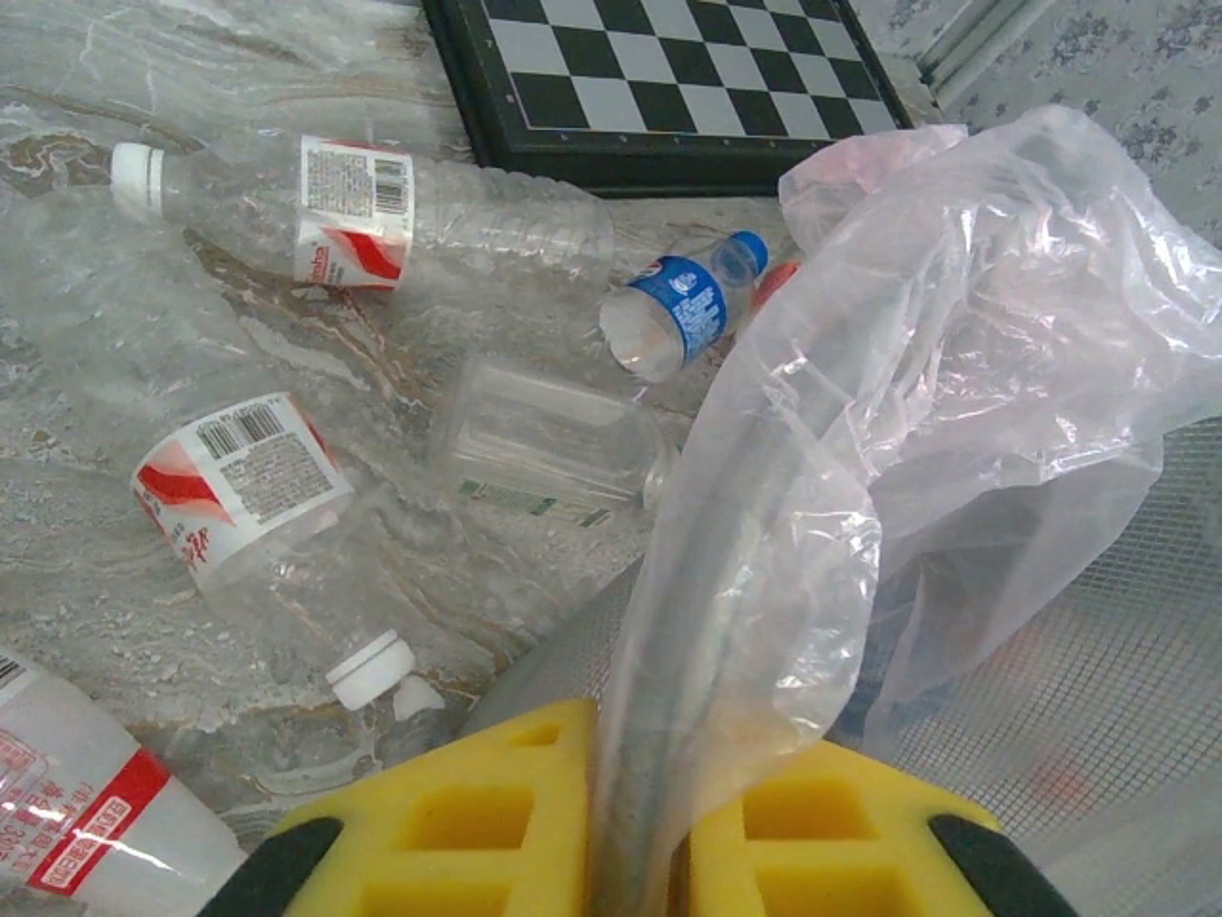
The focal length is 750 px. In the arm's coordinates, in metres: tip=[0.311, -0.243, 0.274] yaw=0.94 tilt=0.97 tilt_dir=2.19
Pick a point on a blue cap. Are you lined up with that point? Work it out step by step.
Blue cap: at (749, 239)
Spot straight below the gripper: (630, 741)
Gap right in the image ≈ 0.174 m
Gap up in the image ≈ 0.310 m
Image right, in the arm's axes = (cos(yaw), sin(yaw)) = (cos(0.94), sin(0.94)) = (0.590, 0.808)
Image up, in the arm's axes = (-sin(yaw), cos(yaw)) = (-0.808, 0.590)
Move = gap right * image right + gap up * image up = 0.174 * (0.590, 0.808) + 0.310 * (-0.808, 0.590) = (-0.148, 0.323) m
Goal = tip + move = (0.311, -0.243) + (-0.148, 0.323) = (0.163, 0.080) m
Distance to move = sqrt((-0.148)^2 + 0.323^2) = 0.355 m
Lined up (within 0.02 m)? 0.355 >= 0.02, so no
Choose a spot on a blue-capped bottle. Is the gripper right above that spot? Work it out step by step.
Blue-capped bottle: at (690, 297)
Spot straight below the gripper: (630, 741)
Gap right in the image ≈ 0.122 m
Gap up in the image ≈ 0.241 m
Image right, in the arm's axes = (cos(yaw), sin(yaw)) = (cos(0.94), sin(0.94)) = (0.590, 0.808)
Image up, in the arm's axes = (-sin(yaw), cos(yaw)) = (-0.808, 0.590)
Move = gap right * image right + gap up * image up = 0.122 * (0.590, 0.808) + 0.241 * (-0.808, 0.590) = (-0.123, 0.241) m
Goal = tip + move = (0.311, -0.243) + (-0.123, 0.241) = (0.188, -0.002) m
Distance to move = sqrt((-0.123)^2 + 0.241^2) = 0.271 m
Lined up (within 0.02 m)? 0.271 >= 0.02, so no
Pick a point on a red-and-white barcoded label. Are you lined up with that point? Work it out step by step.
Red-and-white barcoded label: at (358, 190)
Spot straight below the gripper: (630, 741)
Gap right in the image ≈ -0.048 m
Gap up in the image ≈ 0.244 m
Image right, in the arm's axes = (cos(yaw), sin(yaw)) = (cos(0.94), sin(0.94)) = (0.590, 0.808)
Image up, in the arm's axes = (-sin(yaw), cos(yaw)) = (-0.808, 0.590)
Move = gap right * image right + gap up * image up = -0.048 * (0.590, 0.808) + 0.244 * (-0.808, 0.590) = (-0.225, 0.105) m
Goal = tip + move = (0.311, -0.243) + (-0.225, 0.105) = (0.086, -0.138) m
Distance to move = sqrt((-0.225)^2 + 0.105^2) = 0.248 m
Lined up (within 0.02 m)? 0.248 >= 0.02, so no
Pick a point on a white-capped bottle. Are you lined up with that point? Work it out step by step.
White-capped bottle: at (193, 363)
Spot straight below the gripper: (630, 741)
Gap right in the image ≈ -0.102 m
Gap up in the image ≈ 0.175 m
Image right, in the arm's axes = (cos(yaw), sin(yaw)) = (cos(0.94), sin(0.94)) = (0.590, 0.808)
Image up, in the arm's axes = (-sin(yaw), cos(yaw)) = (-0.808, 0.590)
Move = gap right * image right + gap up * image up = -0.102 * (0.590, 0.808) + 0.175 * (-0.808, 0.590) = (-0.202, 0.021) m
Goal = tip + move = (0.311, -0.243) + (-0.202, 0.021) = (0.109, -0.222) m
Distance to move = sqrt((-0.202)^2 + 0.021^2) = 0.203 m
Lined up (within 0.02 m)? 0.203 >= 0.02, so no
